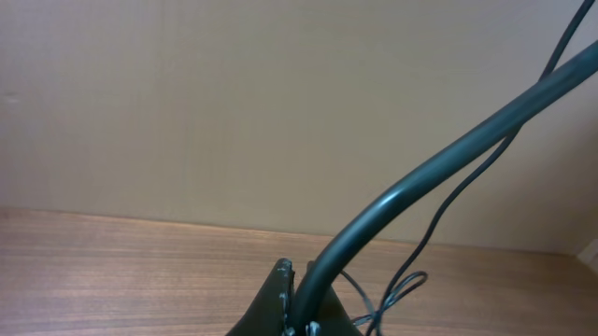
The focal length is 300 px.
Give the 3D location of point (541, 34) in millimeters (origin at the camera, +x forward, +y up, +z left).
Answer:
(557, 251, -450)

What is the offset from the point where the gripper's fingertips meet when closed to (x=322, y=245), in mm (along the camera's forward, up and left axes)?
(613, -144, -55)

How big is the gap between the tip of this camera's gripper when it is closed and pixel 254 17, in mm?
492

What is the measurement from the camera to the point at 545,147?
0.686 m

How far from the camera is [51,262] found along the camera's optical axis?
1.731 ft

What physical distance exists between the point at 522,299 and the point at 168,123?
0.857 meters

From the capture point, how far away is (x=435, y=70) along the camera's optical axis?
22.46 inches

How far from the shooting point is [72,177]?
0.600 m

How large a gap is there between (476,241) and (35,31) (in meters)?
1.042

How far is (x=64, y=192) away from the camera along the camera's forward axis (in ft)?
2.015

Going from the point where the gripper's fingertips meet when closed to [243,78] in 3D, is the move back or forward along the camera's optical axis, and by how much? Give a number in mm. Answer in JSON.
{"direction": "forward", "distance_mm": 445}

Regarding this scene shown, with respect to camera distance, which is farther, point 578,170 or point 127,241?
point 578,170

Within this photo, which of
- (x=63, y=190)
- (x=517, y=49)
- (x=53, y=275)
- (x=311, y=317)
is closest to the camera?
(x=311, y=317)

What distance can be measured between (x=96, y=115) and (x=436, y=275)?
781 millimetres

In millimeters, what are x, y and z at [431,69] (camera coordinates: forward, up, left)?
(569, 188, -249)

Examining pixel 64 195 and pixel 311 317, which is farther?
pixel 64 195

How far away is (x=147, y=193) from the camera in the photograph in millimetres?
636

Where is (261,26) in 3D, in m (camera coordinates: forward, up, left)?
(0.500, 0.236, 0.064)

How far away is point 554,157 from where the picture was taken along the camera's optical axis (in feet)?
2.304

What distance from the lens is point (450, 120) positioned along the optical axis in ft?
2.057

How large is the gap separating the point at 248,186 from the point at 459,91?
0.471m

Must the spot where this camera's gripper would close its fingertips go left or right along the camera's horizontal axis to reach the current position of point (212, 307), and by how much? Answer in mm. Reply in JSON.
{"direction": "left", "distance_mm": 148}

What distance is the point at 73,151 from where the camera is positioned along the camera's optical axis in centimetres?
57.3

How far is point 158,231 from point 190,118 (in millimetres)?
260

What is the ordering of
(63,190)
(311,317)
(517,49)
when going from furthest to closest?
1. (63,190)
2. (517,49)
3. (311,317)

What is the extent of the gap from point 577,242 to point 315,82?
0.905 meters

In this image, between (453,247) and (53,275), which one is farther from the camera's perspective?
(453,247)
